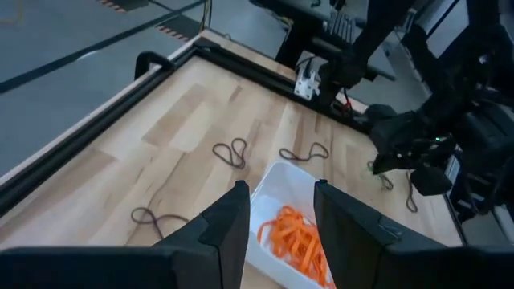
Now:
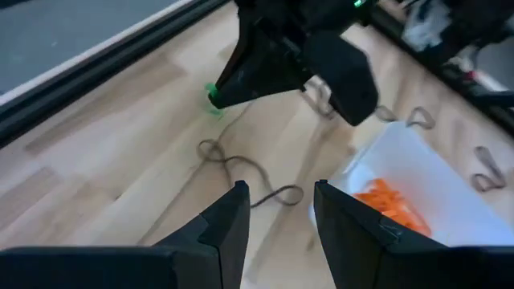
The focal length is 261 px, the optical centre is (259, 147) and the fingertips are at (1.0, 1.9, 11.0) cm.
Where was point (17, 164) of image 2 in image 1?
out of view
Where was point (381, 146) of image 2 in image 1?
[273, 180]
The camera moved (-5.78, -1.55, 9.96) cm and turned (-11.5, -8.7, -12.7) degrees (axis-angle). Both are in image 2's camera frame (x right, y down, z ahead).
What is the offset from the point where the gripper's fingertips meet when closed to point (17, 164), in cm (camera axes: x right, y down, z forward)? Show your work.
In image 1: out of view, so can't triangulate
Depth by eye ≈ 21.0 cm
Right of the camera ≈ -19.7 cm
Down from the camera ≈ 1.4 cm
From the fingertips = (right, down, depth) - fingertips = (-19.7, 1.4, 21.0) - (1.0, 1.9, 11.0) = (-20.7, -0.5, 10.0) cm
Between the fingers? no
